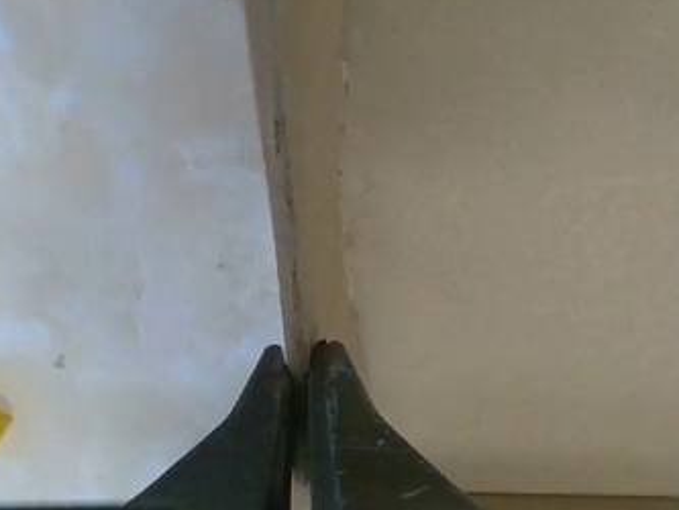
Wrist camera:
Going straight from the surface at [486, 258] to the surface at [209, 139] covers 6.9 cm.
The distance from the surface at [374, 186] to the surface at [582, 11] is 5.4 cm.
From where the picture was taken, the surface at [486, 258] is about 19.5 cm away.
